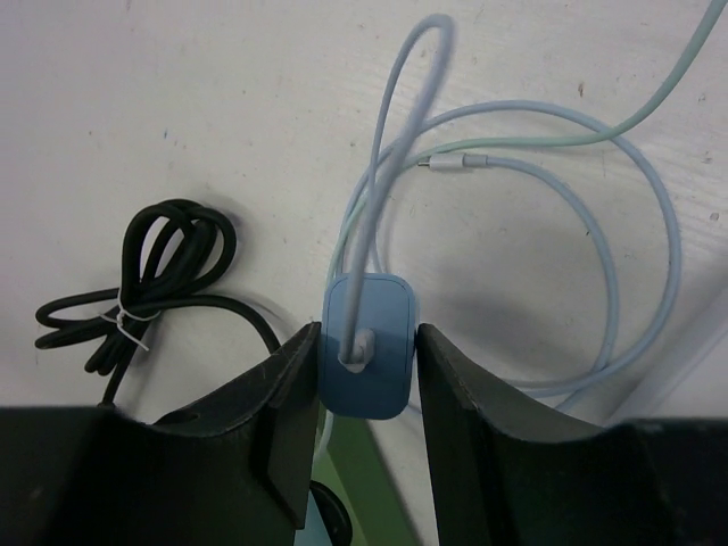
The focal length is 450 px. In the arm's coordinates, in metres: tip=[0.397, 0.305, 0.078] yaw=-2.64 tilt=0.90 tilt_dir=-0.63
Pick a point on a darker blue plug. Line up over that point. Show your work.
Darker blue plug: at (370, 367)
Spot straight below the gripper: (368, 333)
Error right in the picture ≈ 0.006 m
Error up in the picture ≈ -0.008 m
Picture right, in the arm's axes = (cos(yaw), sin(yaw)) = (cos(-2.64), sin(-2.64)) = (-0.877, -0.481)
Picture up, in the arm's axes = (-sin(yaw), cos(yaw)) = (0.481, -0.877)
Move = error right * picture right + error up * picture up = 0.006 * (-0.877, -0.481) + (-0.008) * (0.481, -0.877) = (-0.009, 0.004) m
Target = tip + move = (0.397, 0.305) + (-0.009, 0.004) = (0.388, 0.309) m
Distance to move = sqrt((-0.009)^2 + 0.004^2) = 0.010 m
Lined up before the move (within 0.02 m)? 0.010 < 0.02, so yes
